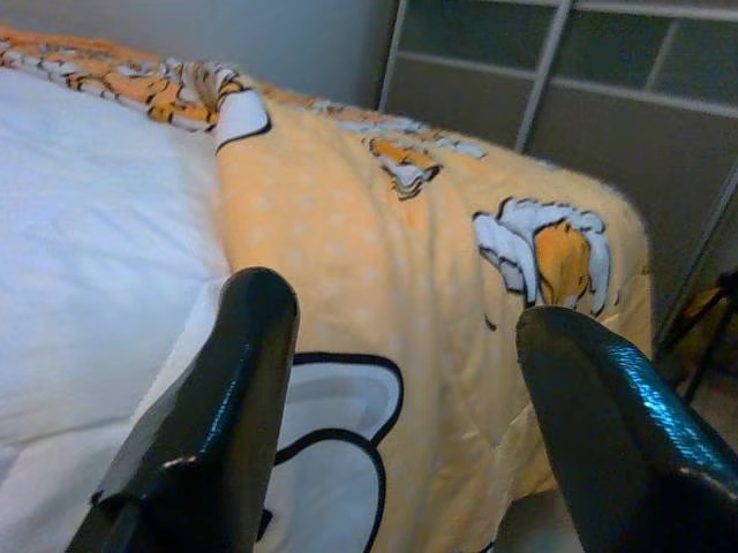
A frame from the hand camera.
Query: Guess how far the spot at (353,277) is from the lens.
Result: Looks like 285 mm.
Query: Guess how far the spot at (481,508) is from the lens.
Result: Looks like 391 mm.
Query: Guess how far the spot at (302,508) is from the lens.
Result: Looks like 224 mm.
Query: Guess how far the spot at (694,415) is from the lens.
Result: Looks like 64 mm.
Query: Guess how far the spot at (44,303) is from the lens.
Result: Looks like 215 mm.
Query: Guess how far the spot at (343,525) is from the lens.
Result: Looks like 241 mm.
